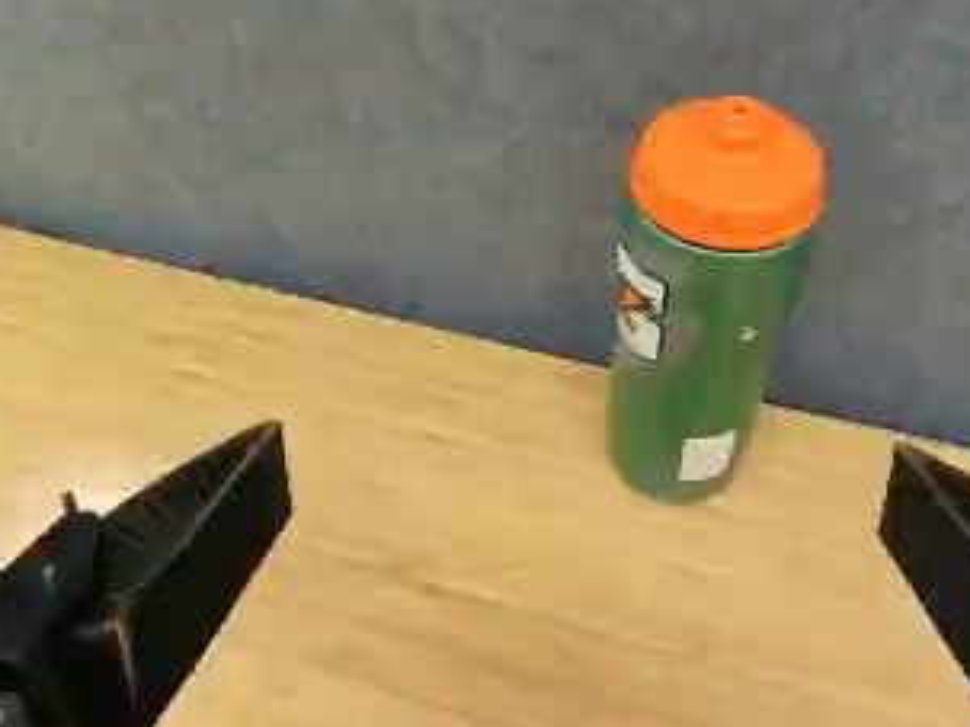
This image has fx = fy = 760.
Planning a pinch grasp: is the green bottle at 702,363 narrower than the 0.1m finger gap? Yes.
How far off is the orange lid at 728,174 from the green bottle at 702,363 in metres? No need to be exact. 0.09m.
